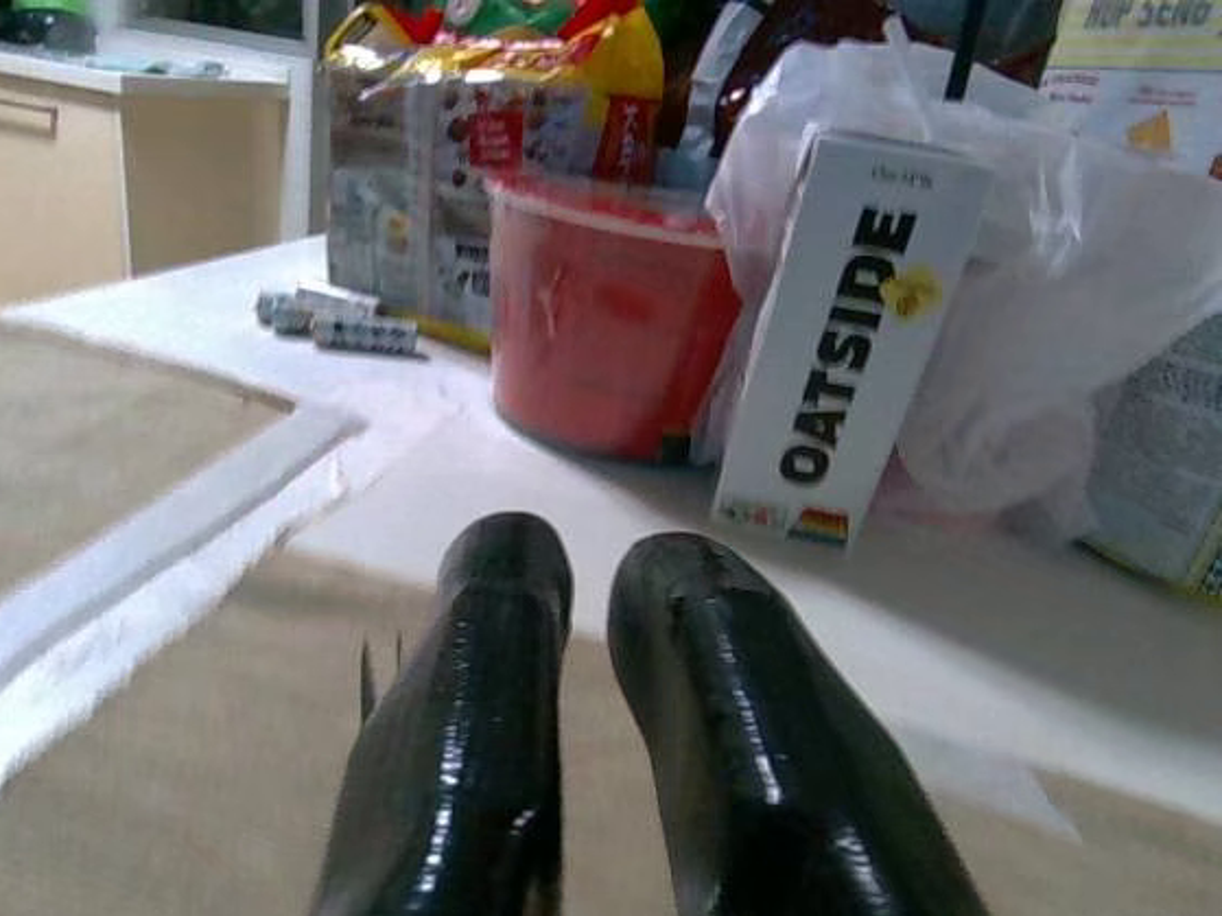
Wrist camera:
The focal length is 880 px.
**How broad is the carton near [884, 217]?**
0.047 m

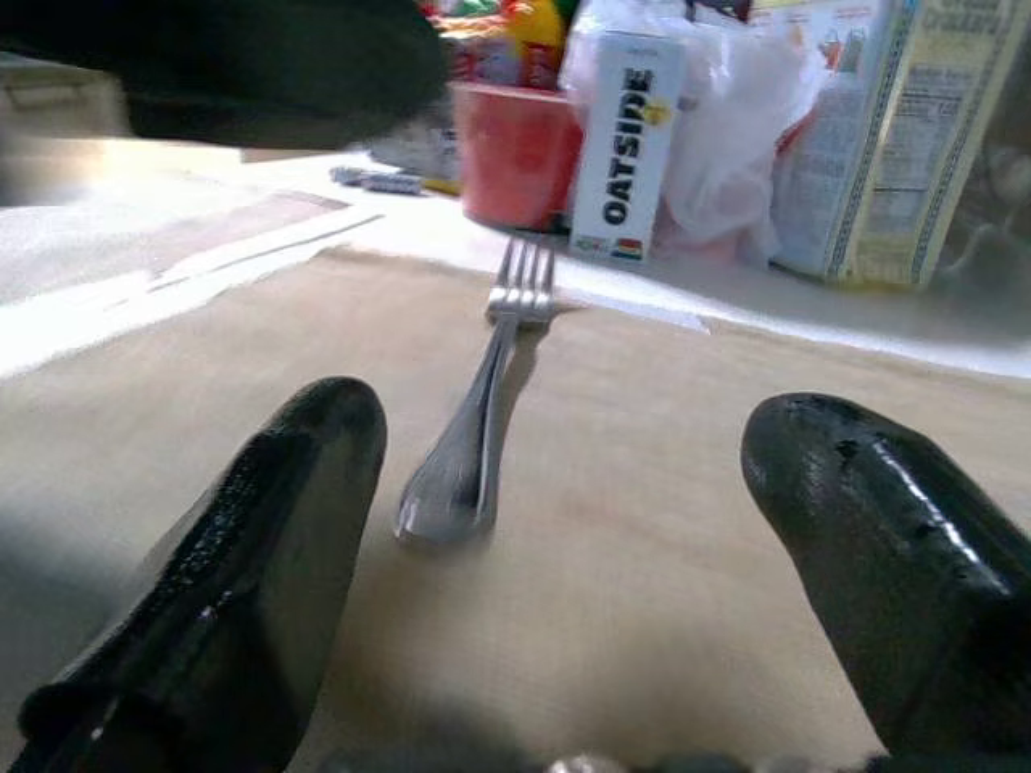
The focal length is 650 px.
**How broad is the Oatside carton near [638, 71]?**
0.045 m

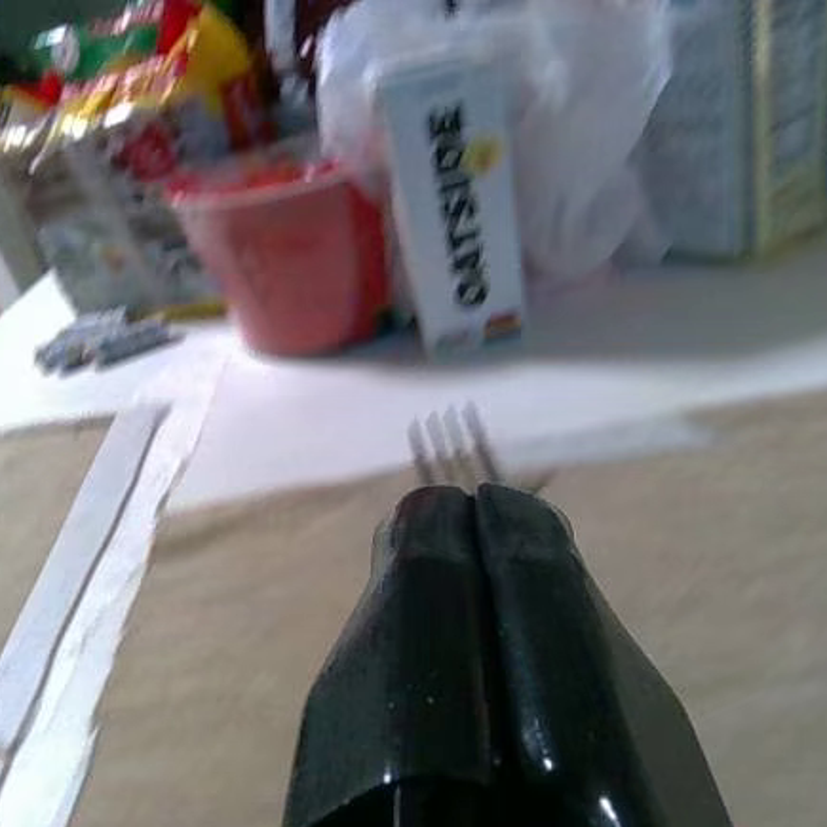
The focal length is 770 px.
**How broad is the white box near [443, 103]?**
0.047 m

